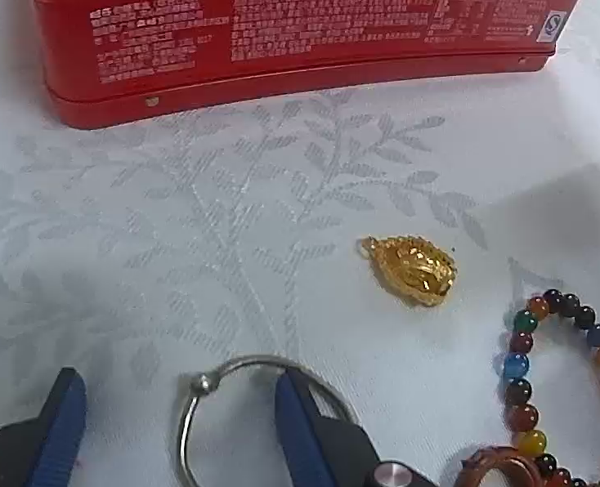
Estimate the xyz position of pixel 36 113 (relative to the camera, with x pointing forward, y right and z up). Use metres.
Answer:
(0.159, -0.093, 0.049)

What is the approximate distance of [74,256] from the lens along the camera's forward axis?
0.133m

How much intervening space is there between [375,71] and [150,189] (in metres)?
0.103

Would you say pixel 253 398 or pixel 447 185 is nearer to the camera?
pixel 253 398

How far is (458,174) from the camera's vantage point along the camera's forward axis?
0.180 metres

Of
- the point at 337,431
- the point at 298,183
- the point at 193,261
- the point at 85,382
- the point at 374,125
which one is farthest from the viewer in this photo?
the point at 374,125

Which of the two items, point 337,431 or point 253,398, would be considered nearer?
point 337,431

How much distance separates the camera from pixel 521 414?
0.131 meters

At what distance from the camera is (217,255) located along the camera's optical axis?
142 mm

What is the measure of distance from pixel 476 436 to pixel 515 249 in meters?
0.068

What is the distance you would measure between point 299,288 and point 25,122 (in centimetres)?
11.2

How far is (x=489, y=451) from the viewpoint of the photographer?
12.2 cm

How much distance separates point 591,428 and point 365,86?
15.2 cm

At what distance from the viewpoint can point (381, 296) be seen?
0.146m

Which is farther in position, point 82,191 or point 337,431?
point 82,191

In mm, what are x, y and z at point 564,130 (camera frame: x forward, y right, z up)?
(213, 129, 53)

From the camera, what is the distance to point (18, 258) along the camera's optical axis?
0.129 m

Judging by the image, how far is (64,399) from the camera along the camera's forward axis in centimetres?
9.6

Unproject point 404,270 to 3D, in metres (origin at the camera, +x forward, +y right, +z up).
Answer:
(0.146, 0.031, -0.008)

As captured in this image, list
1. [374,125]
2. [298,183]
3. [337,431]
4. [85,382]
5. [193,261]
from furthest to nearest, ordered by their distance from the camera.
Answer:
1. [374,125]
2. [298,183]
3. [193,261]
4. [85,382]
5. [337,431]

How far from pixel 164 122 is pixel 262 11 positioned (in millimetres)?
51

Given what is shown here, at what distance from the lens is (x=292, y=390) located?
0.360 feet

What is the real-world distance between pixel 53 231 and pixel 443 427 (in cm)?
12.6
